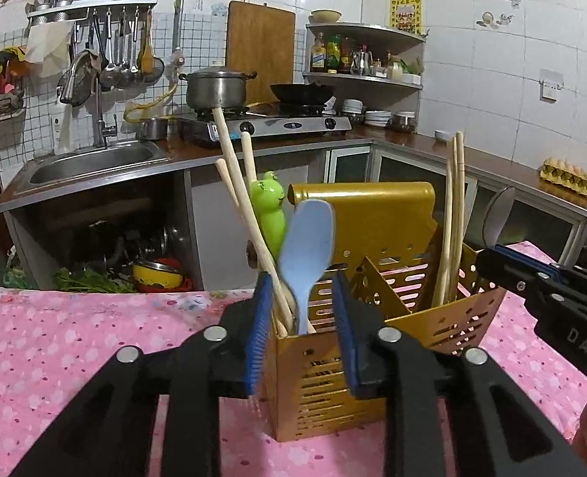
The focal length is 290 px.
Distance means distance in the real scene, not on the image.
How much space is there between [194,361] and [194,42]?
1.47 meters

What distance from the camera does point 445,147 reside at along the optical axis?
1315 millimetres

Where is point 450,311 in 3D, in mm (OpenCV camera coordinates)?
(84, 41, 138)

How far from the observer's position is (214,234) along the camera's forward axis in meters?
1.01

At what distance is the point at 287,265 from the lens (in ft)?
0.53

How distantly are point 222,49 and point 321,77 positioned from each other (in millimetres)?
669

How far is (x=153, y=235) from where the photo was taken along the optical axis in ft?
3.93

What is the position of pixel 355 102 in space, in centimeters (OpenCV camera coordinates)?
(39.5, -86.0, 167.5)

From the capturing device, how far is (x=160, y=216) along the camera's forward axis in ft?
3.83

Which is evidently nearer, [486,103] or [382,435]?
[382,435]

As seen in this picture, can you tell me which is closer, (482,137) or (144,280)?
(144,280)

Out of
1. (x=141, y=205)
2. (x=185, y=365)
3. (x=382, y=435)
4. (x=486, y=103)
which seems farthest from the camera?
(x=486, y=103)

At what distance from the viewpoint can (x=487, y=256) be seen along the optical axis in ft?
0.48

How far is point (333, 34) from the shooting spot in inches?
56.16

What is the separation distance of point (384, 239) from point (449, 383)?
0.452 feet

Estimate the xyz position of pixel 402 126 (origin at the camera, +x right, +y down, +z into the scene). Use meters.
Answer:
(0.675, -0.681, 1.599)

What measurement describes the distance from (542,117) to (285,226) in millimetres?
1692

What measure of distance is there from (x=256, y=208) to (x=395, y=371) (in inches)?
4.30

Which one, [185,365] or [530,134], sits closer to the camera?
[185,365]

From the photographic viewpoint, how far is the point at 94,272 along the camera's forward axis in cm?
96.1

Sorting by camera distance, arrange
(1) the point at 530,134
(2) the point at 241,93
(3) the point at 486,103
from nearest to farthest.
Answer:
(2) the point at 241,93, (1) the point at 530,134, (3) the point at 486,103

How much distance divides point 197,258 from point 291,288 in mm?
892

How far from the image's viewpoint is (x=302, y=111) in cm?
124.0
